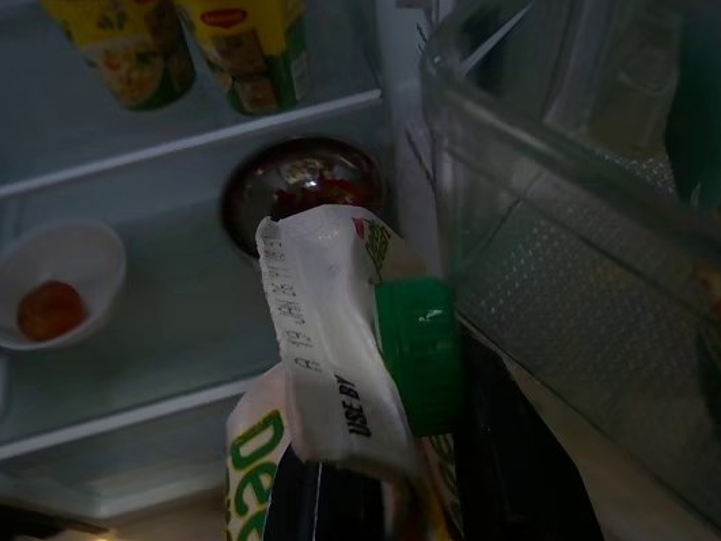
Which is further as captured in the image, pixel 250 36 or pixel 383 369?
pixel 250 36

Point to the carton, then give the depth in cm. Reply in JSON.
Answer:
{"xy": [336, 396], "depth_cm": 7.2}

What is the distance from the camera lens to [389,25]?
331 mm

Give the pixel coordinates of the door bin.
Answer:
[565, 314]

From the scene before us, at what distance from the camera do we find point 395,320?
81 millimetres

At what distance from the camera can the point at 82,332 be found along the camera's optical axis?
1.713 ft

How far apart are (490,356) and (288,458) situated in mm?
34

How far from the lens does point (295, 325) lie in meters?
0.080

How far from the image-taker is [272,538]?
67mm

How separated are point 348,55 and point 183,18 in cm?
12.9

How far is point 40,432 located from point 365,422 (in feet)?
1.922

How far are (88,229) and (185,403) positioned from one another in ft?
0.714

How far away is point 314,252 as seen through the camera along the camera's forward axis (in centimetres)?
9.4

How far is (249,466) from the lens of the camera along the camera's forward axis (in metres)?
0.127

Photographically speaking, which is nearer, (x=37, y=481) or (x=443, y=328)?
(x=443, y=328)

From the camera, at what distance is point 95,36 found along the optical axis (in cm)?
35.3

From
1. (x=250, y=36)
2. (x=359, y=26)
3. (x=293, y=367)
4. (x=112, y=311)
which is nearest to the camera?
(x=293, y=367)

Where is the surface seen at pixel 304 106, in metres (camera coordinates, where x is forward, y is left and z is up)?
(0.395, 0.040, 0.119)

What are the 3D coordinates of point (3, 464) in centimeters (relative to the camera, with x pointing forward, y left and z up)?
(53.0, 34.4, -18.7)
